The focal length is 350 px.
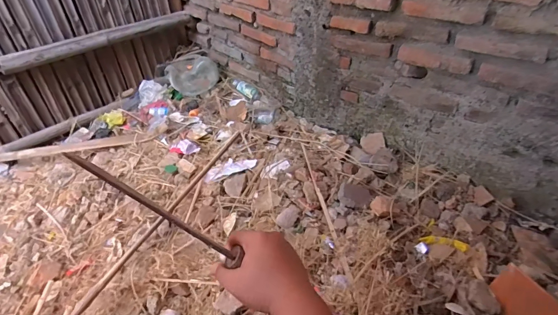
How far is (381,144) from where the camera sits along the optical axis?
1256mm

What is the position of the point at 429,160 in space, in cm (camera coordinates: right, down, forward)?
(53.0, 0.9, 120.6)

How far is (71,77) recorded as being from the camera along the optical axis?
1417 mm

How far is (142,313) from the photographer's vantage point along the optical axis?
0.86 meters

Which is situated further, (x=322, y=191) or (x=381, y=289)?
(x=322, y=191)

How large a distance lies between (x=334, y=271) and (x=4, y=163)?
1.23m

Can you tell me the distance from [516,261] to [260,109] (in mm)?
1022

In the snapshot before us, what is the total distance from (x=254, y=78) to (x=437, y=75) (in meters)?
0.80

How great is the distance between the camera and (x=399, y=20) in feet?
3.45

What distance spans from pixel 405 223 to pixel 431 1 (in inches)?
25.15

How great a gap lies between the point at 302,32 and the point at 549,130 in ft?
2.71

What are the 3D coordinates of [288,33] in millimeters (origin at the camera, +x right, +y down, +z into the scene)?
(36, -466, 1292)

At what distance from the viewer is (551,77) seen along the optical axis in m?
0.89

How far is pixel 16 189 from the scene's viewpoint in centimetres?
123.4

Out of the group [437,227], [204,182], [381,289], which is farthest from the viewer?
[204,182]

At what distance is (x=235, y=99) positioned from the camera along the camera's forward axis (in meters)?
1.55

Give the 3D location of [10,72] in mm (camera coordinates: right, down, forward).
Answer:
(-946, -299, 1253)

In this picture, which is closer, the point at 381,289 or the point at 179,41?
the point at 381,289

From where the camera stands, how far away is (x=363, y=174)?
115.4cm

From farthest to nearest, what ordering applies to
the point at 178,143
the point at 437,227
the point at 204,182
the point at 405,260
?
the point at 178,143 > the point at 204,182 > the point at 437,227 > the point at 405,260

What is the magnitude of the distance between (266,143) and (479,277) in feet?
2.66

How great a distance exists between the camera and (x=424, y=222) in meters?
1.04

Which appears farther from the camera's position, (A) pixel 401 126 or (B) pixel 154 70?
(B) pixel 154 70
